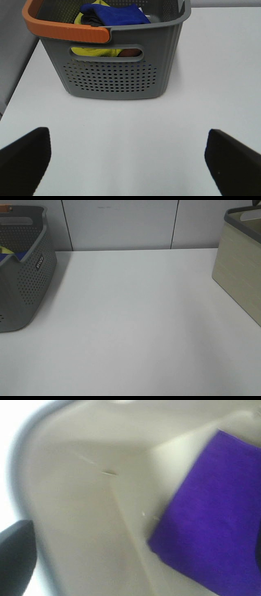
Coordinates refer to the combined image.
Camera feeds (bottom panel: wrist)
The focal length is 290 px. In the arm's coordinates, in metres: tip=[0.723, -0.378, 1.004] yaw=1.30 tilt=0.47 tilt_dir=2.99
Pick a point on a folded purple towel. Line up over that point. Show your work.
Folded purple towel: pixel (230, 519)
Spot straight below the gripper: (150, 508)
Offset right in the image ~ 0.090 m
Offset up in the image ~ -0.011 m
Image right, in the arm's axes = (cos(yaw), sin(yaw)) = (cos(1.30), sin(1.30)) = (0.267, 0.964)
Image up, in the arm's axes = (-sin(yaw), cos(yaw)) = (-0.964, 0.267)
Move = offset right * image right + offset up * image up = 0.090 * (0.267, 0.964) + (-0.011) * (-0.964, 0.267) = (0.035, 0.084) m
New position = tip + move = (0.723, -0.378) + (0.035, 0.084) = (0.758, -0.294) m
Distance to move = sqrt(0.035**2 + 0.084**2) = 0.091 m
Already lined up (within 0.02 m)? 0.091 >= 0.02, so no
